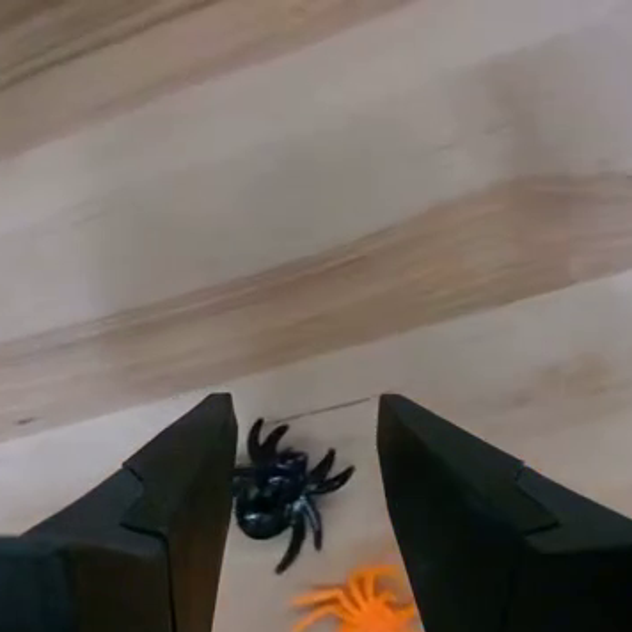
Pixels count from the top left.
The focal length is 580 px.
Q: Tell me the sideways offset of the black spider relative to the end effector. Use a full sentence.
A: I need to move sideways to line up with the black spider, and the move is 0.2 inches left.
Q: does the gripper's pointing line pass within 1 inch of the orange trinket
A: Nope.
Q: What's the vertical misalignment between the gripper heading and the black spider, seen in the wrist cam? Use a full sentence.
A: Aligning the fingers with the black spider, as seen in the wrist camera, takes a vertical move of 0.7 inches down.
